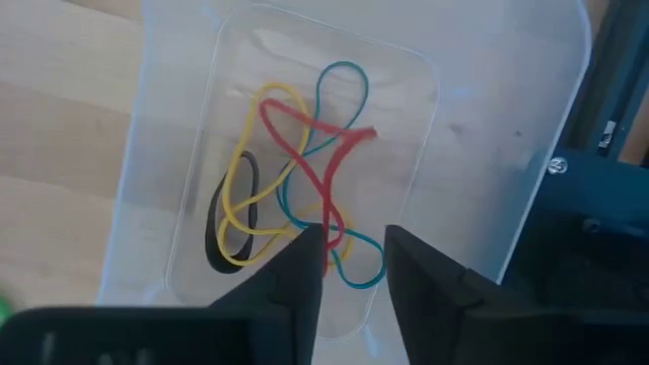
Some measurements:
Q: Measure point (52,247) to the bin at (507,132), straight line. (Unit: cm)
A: About 26.1 centimeters.
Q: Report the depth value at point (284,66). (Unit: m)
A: About 0.169 meters.
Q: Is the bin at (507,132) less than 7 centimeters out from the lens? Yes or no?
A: No.
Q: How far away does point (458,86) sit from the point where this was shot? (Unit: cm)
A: About 17.5 centimeters.
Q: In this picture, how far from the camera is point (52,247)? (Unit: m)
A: About 0.184 meters.
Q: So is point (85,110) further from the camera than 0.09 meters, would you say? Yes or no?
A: Yes.
